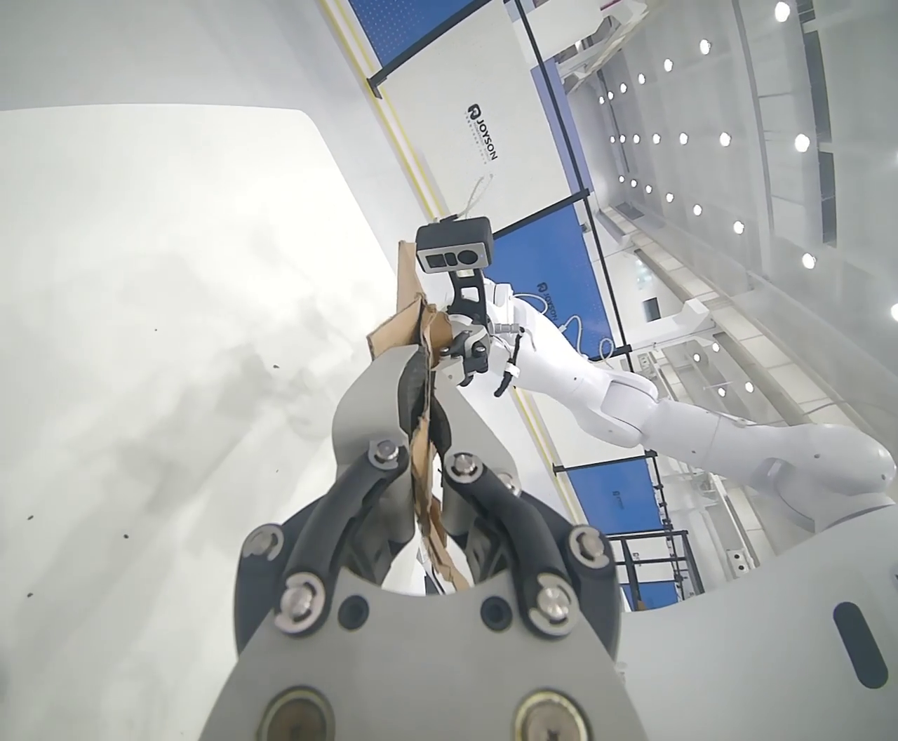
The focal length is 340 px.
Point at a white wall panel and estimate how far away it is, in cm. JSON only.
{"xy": [450, 83], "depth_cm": 226.5}
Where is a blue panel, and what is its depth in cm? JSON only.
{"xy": [563, 258], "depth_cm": 274.2}
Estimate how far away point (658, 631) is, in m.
0.37
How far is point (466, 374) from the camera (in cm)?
29.5
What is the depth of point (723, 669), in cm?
29.2
